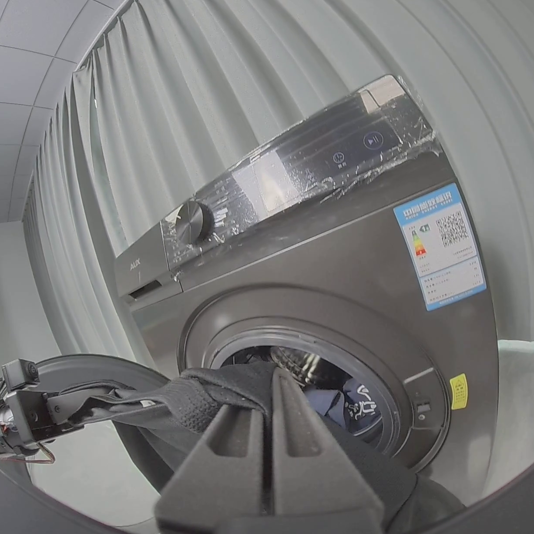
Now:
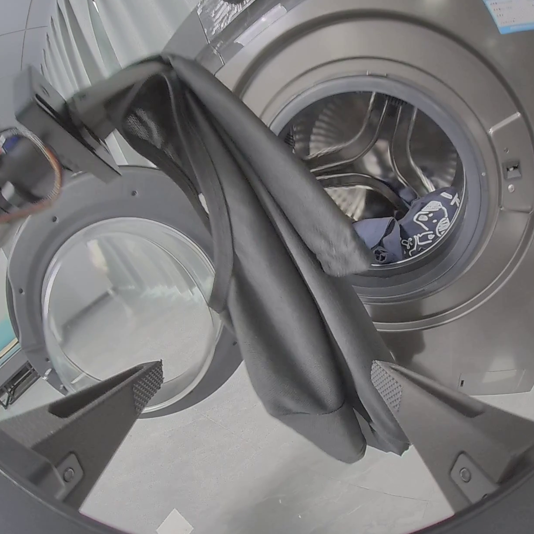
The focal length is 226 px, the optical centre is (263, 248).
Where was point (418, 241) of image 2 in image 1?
[363, 408]
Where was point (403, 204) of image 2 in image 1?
hidden
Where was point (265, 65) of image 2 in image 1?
[215, 303]
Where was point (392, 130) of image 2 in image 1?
hidden
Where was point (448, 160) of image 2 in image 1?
hidden
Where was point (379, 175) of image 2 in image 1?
hidden
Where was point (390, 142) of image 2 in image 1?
hidden
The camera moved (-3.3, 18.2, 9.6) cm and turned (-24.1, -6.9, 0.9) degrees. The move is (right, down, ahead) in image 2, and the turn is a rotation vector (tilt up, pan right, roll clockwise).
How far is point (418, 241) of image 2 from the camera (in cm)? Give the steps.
Match in image 1: (363, 408)
Lens distortion: too large to triangulate
Estimated depth ≈ 42.9 cm
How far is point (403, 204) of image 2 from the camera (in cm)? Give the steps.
Match in image 1: hidden, so can't triangulate
Estimated depth ≈ 50.4 cm
